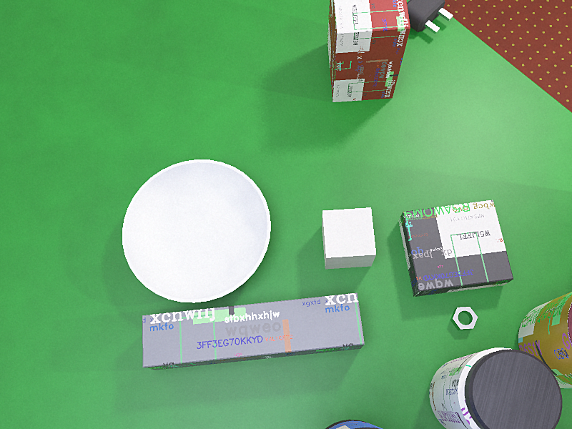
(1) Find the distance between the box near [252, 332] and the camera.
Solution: 46.3 cm.
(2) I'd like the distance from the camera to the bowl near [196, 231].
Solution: I'd say 53.4 cm.
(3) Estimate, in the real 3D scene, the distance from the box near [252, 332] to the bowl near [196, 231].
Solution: Best guess: 12.4 cm.
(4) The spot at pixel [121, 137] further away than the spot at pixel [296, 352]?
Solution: yes
